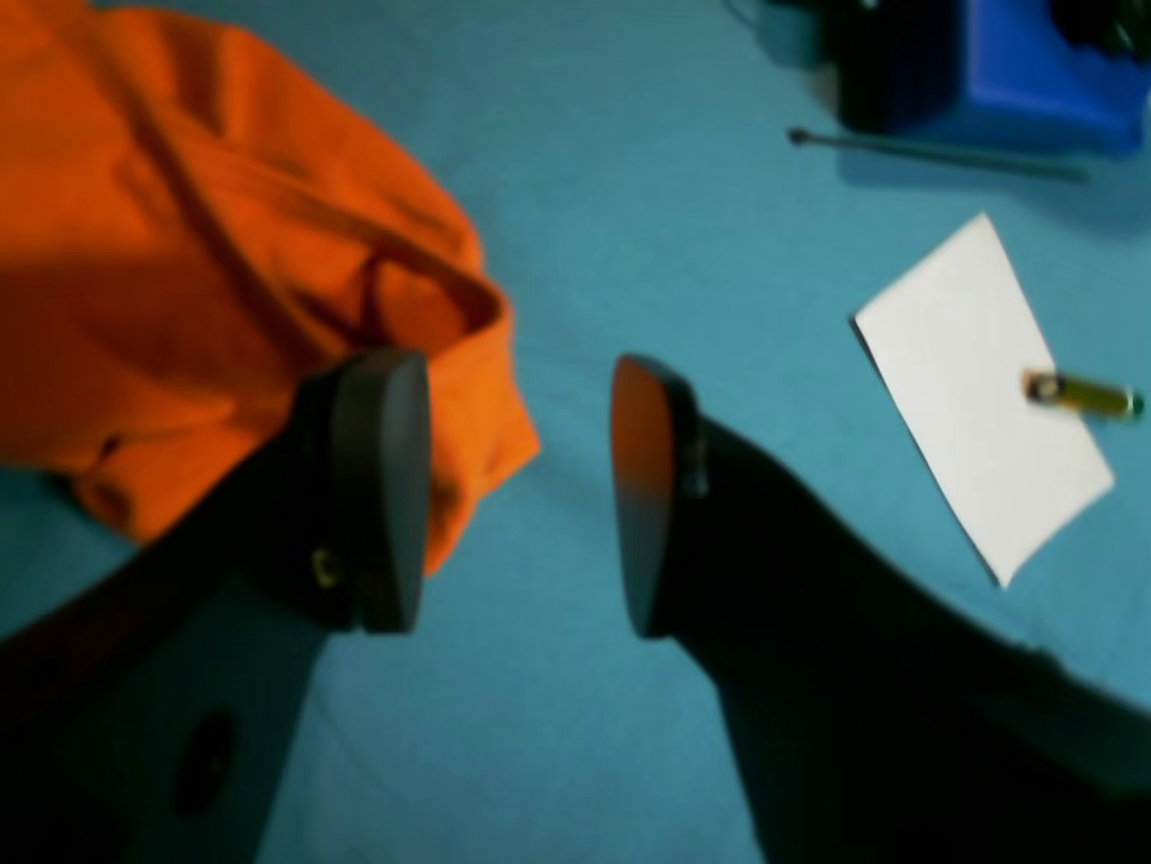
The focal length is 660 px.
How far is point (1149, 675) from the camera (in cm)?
31.1
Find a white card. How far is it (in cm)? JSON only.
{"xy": [981, 387], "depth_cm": 27.3}
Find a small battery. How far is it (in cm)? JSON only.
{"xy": [1082, 396], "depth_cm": 27.4}
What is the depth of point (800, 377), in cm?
25.2
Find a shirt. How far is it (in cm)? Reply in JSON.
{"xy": [46, 267], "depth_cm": 14.9}
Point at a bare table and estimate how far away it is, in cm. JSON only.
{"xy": [658, 219], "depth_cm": 23.3}
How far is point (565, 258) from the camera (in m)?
0.225
